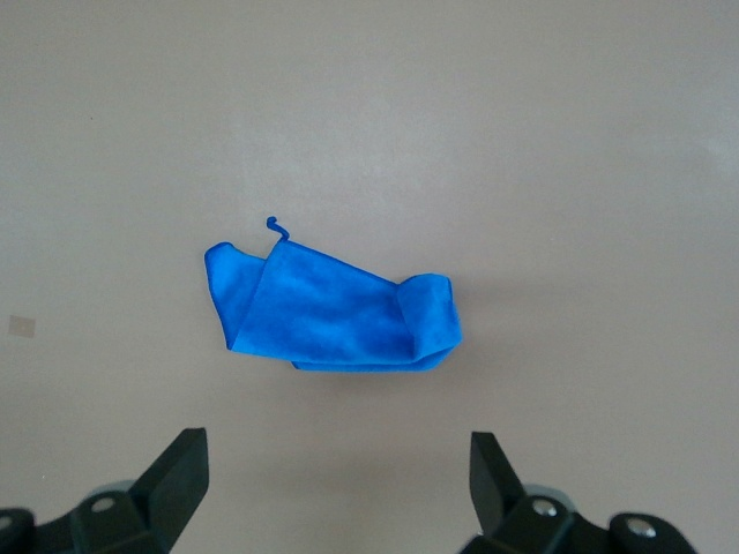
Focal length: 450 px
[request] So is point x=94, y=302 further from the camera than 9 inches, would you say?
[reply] yes
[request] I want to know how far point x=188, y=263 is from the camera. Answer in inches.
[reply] ~20.8 inches
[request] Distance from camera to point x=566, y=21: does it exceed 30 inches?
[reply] no
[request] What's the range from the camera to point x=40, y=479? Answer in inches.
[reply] ~22.0 inches
